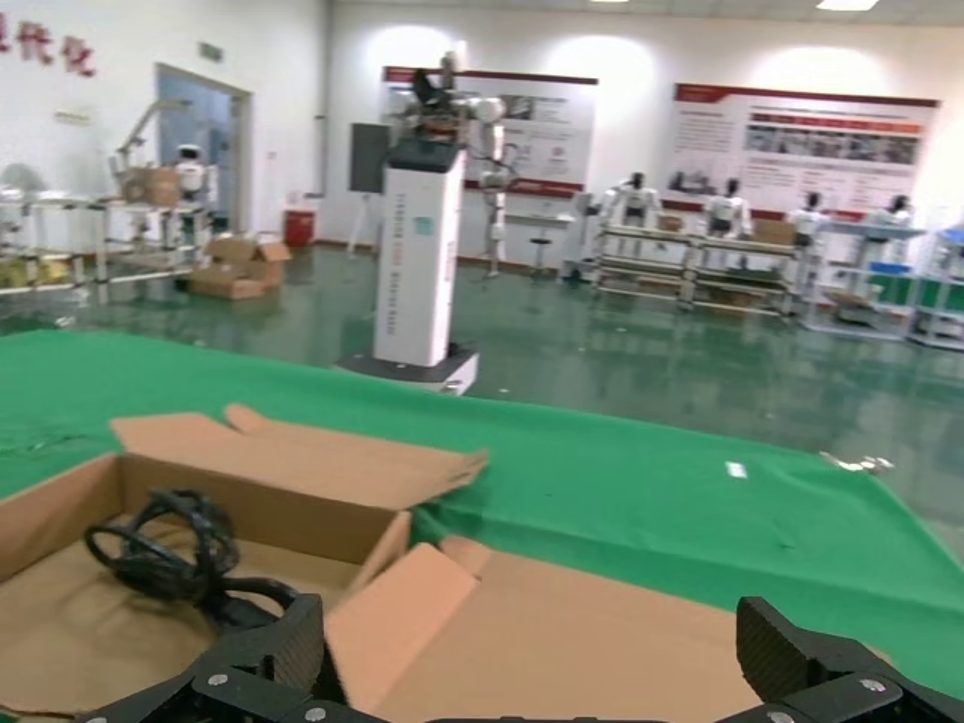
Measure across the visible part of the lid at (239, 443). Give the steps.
Physical span ~ 31.1 cm
Edges: (117, 420), (463, 486)
Span in the image = sqrt((463 - 117)**2 + (486 - 420)**2) = 352 px
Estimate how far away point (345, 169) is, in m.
7.144
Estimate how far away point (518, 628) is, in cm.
37.3
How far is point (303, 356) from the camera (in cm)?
355.5
